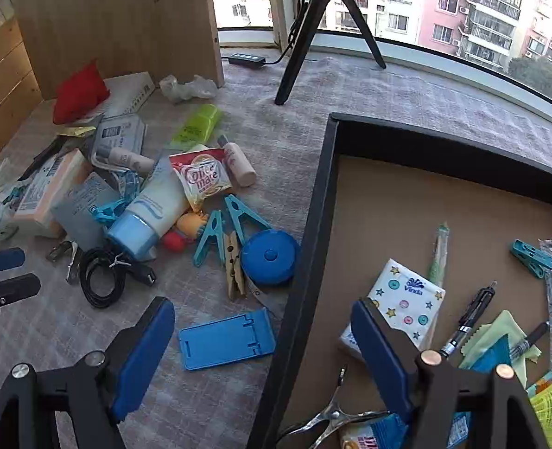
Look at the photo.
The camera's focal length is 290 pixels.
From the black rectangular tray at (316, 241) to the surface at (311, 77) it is 27.6 cm.
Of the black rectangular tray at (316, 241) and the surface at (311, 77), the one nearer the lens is the black rectangular tray at (316, 241).
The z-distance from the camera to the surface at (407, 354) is 7.4 cm.
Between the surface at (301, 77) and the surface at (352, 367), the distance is 36.2 cm.
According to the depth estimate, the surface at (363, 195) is 26.3 cm from the camera.
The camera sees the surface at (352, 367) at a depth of 19.1 cm.
